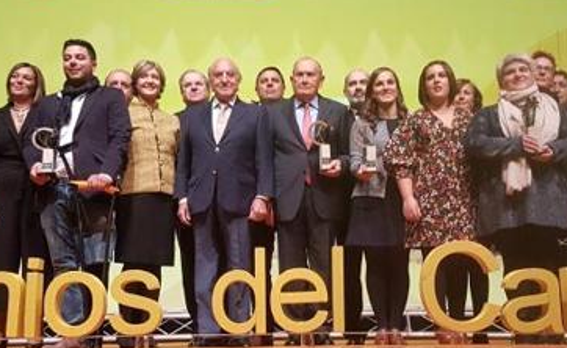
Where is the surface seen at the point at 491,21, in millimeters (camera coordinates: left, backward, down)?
(-1188, -4897, -874)

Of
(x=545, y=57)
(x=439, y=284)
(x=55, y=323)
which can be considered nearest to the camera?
(x=55, y=323)

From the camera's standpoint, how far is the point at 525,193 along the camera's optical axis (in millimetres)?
3854

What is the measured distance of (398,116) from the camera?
13.5 feet

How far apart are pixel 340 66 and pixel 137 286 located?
70.1 inches

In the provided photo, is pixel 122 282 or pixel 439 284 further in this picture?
pixel 439 284

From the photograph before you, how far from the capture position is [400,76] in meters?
4.87

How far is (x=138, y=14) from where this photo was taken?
4880mm

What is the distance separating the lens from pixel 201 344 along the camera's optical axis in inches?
147

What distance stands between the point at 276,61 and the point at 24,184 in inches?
62.9

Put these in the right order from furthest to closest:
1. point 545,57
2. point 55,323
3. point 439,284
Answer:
point 545,57
point 439,284
point 55,323

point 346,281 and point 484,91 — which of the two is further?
point 484,91

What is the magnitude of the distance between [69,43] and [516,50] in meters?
2.49

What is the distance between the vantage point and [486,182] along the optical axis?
13.0 feet

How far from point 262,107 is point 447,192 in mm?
988

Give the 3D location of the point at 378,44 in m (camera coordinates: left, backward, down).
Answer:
(-0.54, -4.88, -0.74)

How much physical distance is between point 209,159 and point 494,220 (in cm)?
136

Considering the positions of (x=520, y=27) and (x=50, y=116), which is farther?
(x=520, y=27)

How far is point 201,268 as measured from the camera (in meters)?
4.00

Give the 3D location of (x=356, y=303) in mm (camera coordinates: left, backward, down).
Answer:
(-357, -4152, 634)

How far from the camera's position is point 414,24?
193 inches

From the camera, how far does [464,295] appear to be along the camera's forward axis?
12.9ft

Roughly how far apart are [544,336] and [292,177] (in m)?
1.43
